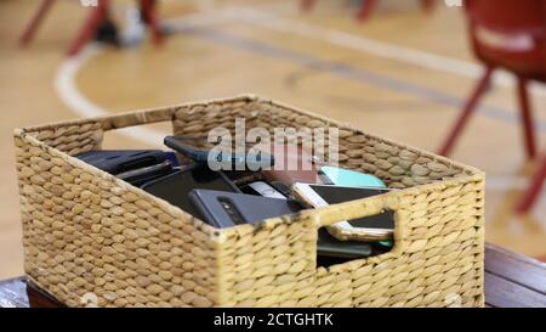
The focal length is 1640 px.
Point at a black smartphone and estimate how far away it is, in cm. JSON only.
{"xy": [265, 209], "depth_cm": 131.5}
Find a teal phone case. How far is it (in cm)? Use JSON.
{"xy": [351, 178], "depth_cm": 145.7}
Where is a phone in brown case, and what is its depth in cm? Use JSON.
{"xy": [290, 164], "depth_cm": 147.7}
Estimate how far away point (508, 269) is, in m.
1.54
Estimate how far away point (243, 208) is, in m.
1.30
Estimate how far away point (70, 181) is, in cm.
138.6
